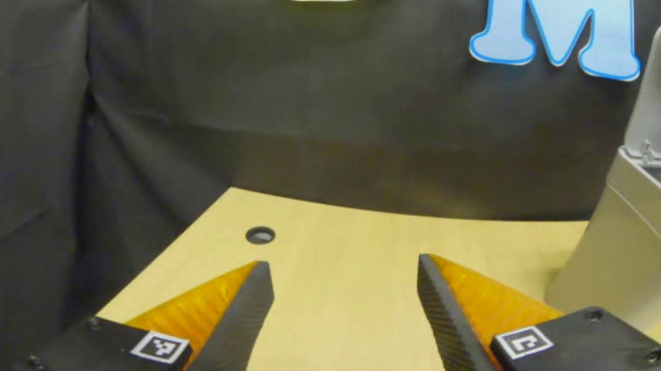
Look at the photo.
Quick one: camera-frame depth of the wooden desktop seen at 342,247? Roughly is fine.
0.60 m.
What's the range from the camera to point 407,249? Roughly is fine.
0.59 m.
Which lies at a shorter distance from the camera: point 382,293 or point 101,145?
Point 382,293.
